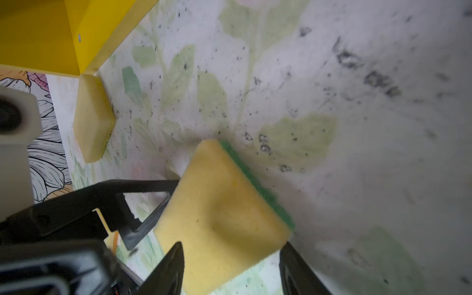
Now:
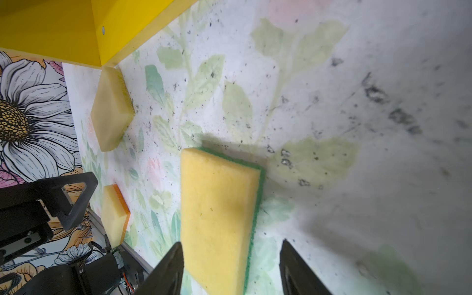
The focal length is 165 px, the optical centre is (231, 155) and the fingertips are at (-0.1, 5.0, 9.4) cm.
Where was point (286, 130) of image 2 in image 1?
[262, 113]
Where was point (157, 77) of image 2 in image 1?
[133, 78]
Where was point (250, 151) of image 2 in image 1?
[229, 142]
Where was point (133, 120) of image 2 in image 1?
[115, 126]
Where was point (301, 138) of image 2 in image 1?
[277, 119]
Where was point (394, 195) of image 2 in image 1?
[379, 168]
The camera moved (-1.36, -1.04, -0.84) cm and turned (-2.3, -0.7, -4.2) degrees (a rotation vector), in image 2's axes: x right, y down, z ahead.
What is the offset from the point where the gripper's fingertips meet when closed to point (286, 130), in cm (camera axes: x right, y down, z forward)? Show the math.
In image 1: (262, 113)
Lens distortion: small
Without the rotation = (262, 113) rotated by (2.3, 0.7, 4.2) degrees = (268, 108)
Shift in y = 108 - 130 = -22 px
Pixels from centre = 108 - 155 = -47 px
Depth = (focal length * move down - pixels from centre * move ahead) / shift = (165 * (-1.04) - (-47) * (-0.84)) / (-22) = (-171.6 - 39.48) / (-22) = -211.08 / (-22) = 9.6 cm
Right of the camera = (x - centre x) * depth / focal length = (286 - 231) * 9.6 / 165 = 3.2 cm
Down from the camera = (y - centre y) * depth / focal length = (130 - 155) * 9.6 / 165 = -1.5 cm
Offset = (right, down, depth) - fingertips = (3.2, -1.5, 9.6) - (-0.1, 5.0, 9.4) = (3.3, -6.5, 0.2) cm
Would closing now pinch that exact spot? no
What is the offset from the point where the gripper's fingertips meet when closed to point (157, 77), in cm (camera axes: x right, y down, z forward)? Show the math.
In image 1: (133, 78)
Lens distortion: small
Without the rotation = (133, 78) rotated by (2.3, 0.7, 4.2) degrees = (140, 63)
Shift in x = 140 - 157 = -17 px
Pixels from centre = 140 - 231 = -91 px
Depth = (focal length * move right - pixels from centre * move ahead) / shift = (165 * (-1.36) - (-91) * (-0.84)) / (-17) = (-224.4 - 76.44) / (-17) = -300.84 / (-17) = 17.7 cm
Right of the camera ≈ -7.9 cm
Down from the camera ≈ -7.8 cm
Offset = (right, down, depth) - fingertips = (-7.9, -7.8, 17.7) - (-0.1, 5.0, 9.4) = (-7.8, -12.8, 8.3) cm
Would closing now pinch that exact spot? no
